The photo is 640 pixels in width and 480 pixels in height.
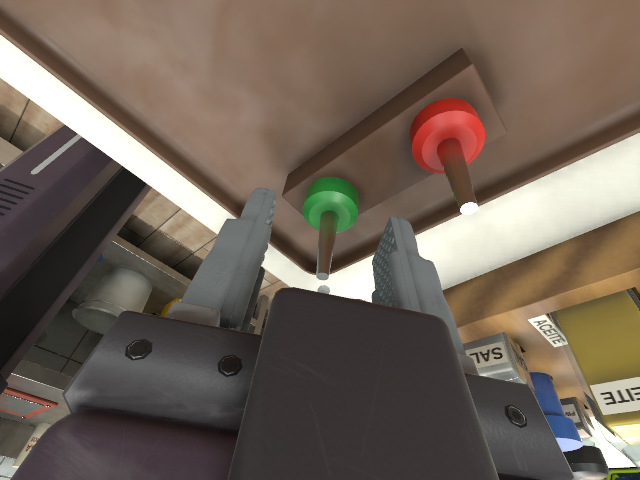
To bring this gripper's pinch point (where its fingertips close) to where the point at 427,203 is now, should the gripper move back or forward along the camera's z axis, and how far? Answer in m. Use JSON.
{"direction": "forward", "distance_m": 0.031}

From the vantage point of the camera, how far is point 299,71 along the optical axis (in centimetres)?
14.5

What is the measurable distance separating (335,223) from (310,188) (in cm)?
2.3

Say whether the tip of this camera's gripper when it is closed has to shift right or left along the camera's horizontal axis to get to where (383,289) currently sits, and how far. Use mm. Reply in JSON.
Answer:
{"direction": "right", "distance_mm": 23}

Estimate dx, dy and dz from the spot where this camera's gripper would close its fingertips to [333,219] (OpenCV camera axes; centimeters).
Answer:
(0.3, -0.4, -0.6)

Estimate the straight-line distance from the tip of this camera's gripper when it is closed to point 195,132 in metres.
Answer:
0.09

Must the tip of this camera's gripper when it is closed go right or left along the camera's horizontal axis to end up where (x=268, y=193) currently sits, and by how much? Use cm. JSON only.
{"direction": "left", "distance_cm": 2.6}

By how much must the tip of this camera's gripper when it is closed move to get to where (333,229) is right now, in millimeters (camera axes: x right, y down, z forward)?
(3, 1, -10)

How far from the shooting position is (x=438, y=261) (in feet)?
0.75

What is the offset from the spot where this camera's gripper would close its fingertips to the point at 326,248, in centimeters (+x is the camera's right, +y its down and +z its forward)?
(-0.1, 0.9, -1.9)

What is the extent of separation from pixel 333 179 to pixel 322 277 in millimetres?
50

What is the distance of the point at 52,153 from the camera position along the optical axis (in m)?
0.51

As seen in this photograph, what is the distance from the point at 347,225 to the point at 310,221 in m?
0.02

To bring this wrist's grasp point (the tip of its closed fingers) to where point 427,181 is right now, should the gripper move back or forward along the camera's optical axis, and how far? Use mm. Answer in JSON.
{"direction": "forward", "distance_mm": 20}

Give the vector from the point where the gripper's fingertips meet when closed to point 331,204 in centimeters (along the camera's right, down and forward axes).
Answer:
(0.2, -1.1, -0.6)

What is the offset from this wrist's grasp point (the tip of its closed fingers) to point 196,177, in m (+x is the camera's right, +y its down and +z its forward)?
(-0.071, -0.029, 0.023)

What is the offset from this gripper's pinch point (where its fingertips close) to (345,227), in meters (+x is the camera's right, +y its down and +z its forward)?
(0.009, 0.000, 0.004)

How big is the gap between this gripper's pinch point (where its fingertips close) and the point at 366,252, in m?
0.06

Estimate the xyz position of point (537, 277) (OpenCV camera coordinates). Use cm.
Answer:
(13.4, 2.3, 20.3)

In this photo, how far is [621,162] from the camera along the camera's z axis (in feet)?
0.54
